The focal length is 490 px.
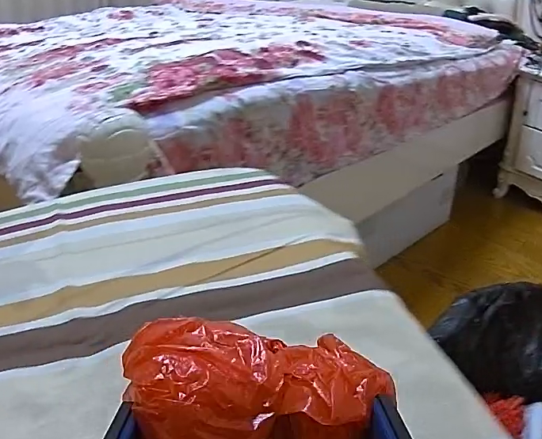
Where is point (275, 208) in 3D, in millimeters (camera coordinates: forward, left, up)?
(362, -3, 8)

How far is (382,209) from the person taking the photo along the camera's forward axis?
4.174 feet

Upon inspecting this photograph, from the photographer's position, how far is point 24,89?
772 mm

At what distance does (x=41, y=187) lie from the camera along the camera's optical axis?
584 millimetres

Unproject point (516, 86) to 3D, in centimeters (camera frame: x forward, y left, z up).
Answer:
(162.0, -91.3, 52.7)

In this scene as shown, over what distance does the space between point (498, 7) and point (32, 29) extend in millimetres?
1984

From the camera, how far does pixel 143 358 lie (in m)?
0.107

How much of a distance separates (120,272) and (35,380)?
0.092 meters

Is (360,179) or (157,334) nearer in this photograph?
(157,334)

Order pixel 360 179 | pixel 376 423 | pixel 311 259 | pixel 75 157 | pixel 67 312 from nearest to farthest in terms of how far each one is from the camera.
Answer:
1. pixel 376 423
2. pixel 67 312
3. pixel 311 259
4. pixel 75 157
5. pixel 360 179

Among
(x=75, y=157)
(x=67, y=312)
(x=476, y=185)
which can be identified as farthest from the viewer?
(x=476, y=185)

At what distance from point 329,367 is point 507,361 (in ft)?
1.113

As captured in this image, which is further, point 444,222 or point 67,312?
point 444,222

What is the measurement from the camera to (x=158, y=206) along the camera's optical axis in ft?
1.189

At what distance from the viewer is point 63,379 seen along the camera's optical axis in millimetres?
205

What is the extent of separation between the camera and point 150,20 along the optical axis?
5.823 ft

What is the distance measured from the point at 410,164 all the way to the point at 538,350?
90.0 cm

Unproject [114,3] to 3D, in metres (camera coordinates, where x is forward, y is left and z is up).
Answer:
(2.823, 0.982, 1.433)

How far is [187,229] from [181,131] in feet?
1.191

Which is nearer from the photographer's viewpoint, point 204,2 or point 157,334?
point 157,334

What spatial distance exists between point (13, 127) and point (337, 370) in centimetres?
68.1

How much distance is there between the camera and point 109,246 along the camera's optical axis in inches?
12.17

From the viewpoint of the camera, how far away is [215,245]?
0.311 m
